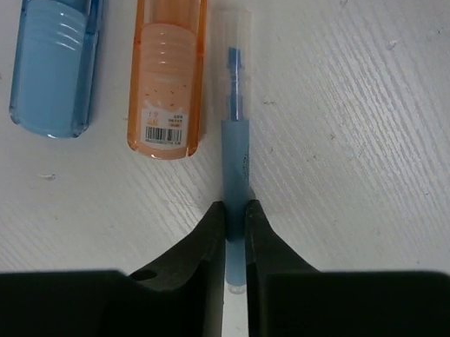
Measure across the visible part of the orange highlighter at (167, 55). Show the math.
True size: about 2.5 cm
Endpoints: (133, 54), (205, 57)
Apparent size = sqrt((205 - 133)^2 + (57 - 54)^2) = 72 px
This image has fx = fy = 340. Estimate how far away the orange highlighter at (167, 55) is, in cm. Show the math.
Distance from the camera = focal length * true size / apparent size = 340 * 2.5 / 72 = 11.8 cm
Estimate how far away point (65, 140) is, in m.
0.14
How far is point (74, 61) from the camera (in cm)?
12.0
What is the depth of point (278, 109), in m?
0.14
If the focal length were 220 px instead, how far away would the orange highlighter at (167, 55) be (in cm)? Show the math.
Distance from the camera = focal length * true size / apparent size = 220 * 2.5 / 72 = 7.6 cm
